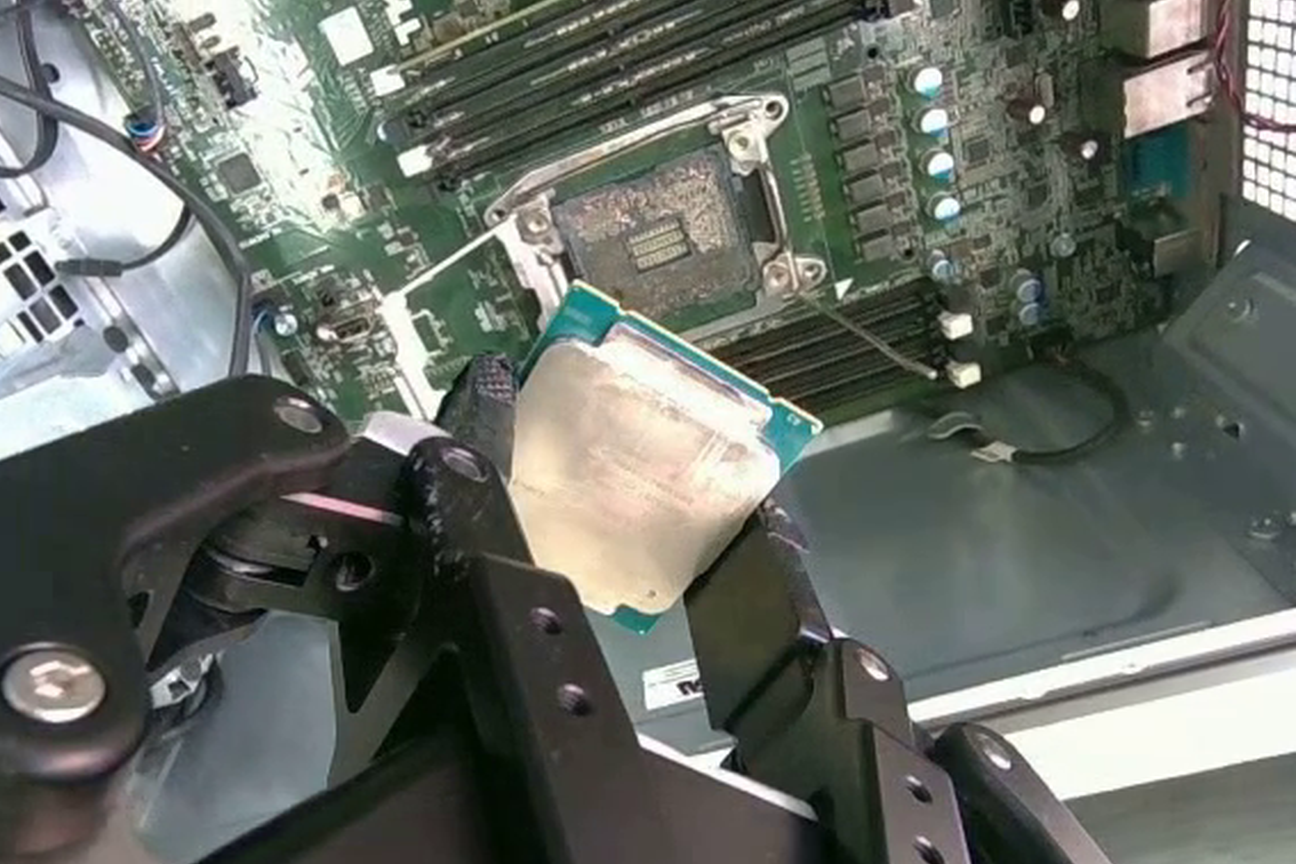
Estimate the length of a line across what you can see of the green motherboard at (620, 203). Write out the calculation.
Actual size ≈ 31.5 cm
Opposite edges: (213, 203), (1176, 203)
Apparent size = 1176 − 213 = 963 px
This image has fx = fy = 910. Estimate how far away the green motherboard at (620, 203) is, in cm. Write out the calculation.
Depth = focal length × actual size / apparent size = 910 × 31.5 / 963 = 29.8 cm
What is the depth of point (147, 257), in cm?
31.9
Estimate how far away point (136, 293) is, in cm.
33.6
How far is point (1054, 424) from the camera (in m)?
0.304
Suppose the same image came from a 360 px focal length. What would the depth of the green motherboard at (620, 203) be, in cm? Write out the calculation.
Depth = focal length × actual size / apparent size = 360 × 31.5 / 963 = 11.8 cm
